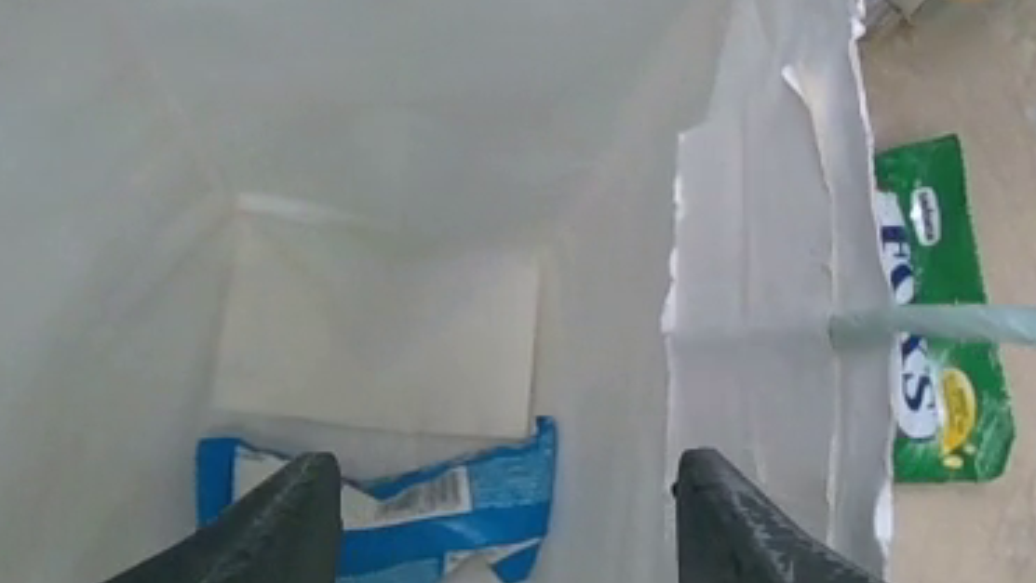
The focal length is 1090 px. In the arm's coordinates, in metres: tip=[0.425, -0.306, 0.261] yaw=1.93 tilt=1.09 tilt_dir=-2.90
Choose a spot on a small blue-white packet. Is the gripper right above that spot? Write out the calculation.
Small blue-white packet: at (425, 520)
Going straight down, the gripper lands at: (388, 525)
Error right in the picture ≈ 0.011 m
Error up in the picture ≈ 0.001 m
Picture right, in the arm's axes = (cos(yaw), sin(yaw)) = (cos(1.93), sin(1.93)) = (-0.352, 0.936)
Picture up, in the arm's axes = (-sin(yaw), cos(yaw)) = (-0.936, -0.352)
Move = error right × picture right + error up × picture up = 0.011 × (-0.352, 0.936) + 0.001 × (-0.936, -0.352) = (-0.005, 0.010) m
Target = tip + move = (0.425, -0.306) + (-0.005, 0.010) = (0.420, -0.296) m
Length of the move = √((-0.005)² + 0.010²) = 0.011 m
Lined up (within 0.02 m)? 0.011 < 0.02, so yes
